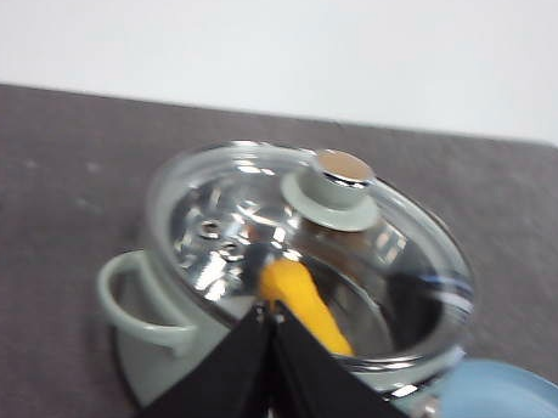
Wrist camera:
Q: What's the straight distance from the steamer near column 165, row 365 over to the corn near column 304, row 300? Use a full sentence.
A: In the real scene, the steamer near column 165, row 365 and the corn near column 304, row 300 are separated by 11.4 centimetres, point to point.
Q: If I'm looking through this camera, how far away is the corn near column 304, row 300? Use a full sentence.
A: The z-distance from the camera to the corn near column 304, row 300 is 40.3 centimetres.
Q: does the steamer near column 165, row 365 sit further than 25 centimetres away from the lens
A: yes
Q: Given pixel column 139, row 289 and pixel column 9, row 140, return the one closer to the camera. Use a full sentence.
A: Comparing how far pixel column 139, row 289 and pixel column 9, row 140 are from the camera, the nearer is pixel column 139, row 289.
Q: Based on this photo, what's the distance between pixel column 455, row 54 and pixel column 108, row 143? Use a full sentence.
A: Going straight from pixel column 455, row 54 to pixel column 108, row 143 covers 61.8 centimetres.
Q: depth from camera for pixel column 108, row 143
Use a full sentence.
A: The camera sees pixel column 108, row 143 at a depth of 67.5 centimetres.
